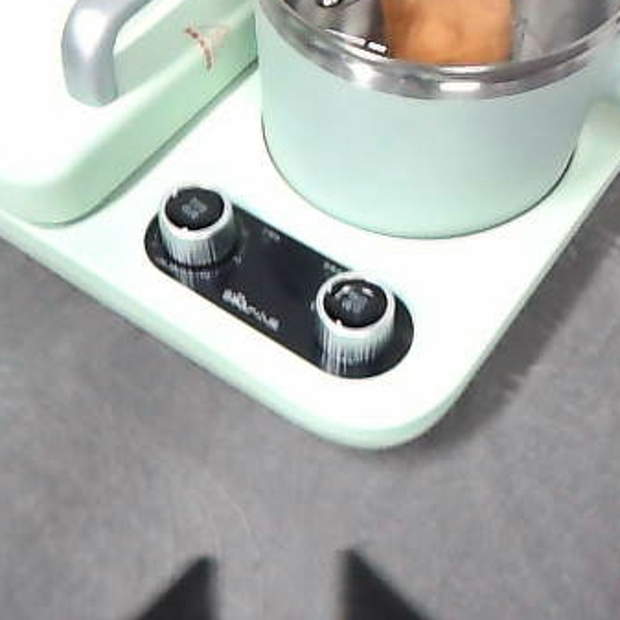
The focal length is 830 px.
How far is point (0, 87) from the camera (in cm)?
38.2
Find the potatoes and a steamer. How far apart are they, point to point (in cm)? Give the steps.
Potatoes: pixel (446, 10), depth ~ 33.5 cm
Steamer: pixel (425, 138), depth ~ 32.5 cm
Gap in the image plane ~ 5.5 cm
Depth gap = 33.5 - 32.5 = 1.0 cm
Straight-line distance = sqrt(gap in the image plane**2 + depth gap**2) = sqrt(5.5**2 + 1.0**2) = 5.6 cm
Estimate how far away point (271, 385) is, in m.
0.345
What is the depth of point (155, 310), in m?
0.362
